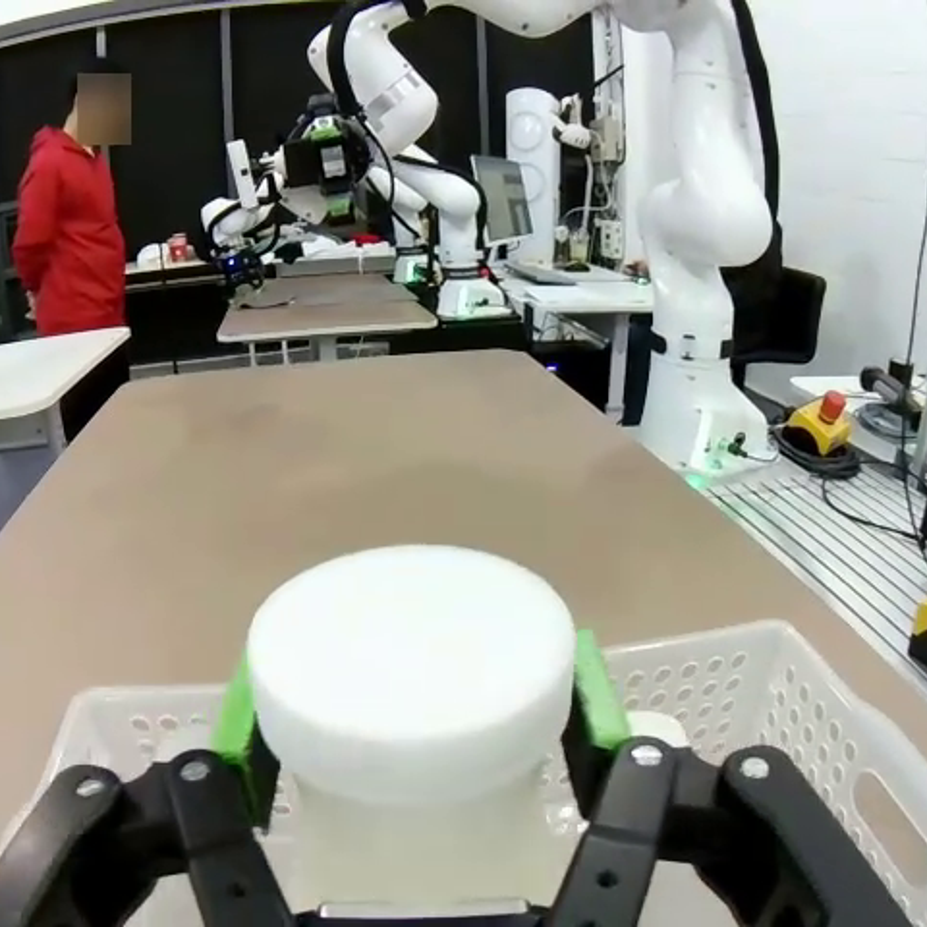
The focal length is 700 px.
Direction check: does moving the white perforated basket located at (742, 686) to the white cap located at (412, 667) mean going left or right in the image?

left

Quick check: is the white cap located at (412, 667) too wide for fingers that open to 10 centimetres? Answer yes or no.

no

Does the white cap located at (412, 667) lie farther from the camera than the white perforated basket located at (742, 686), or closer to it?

closer

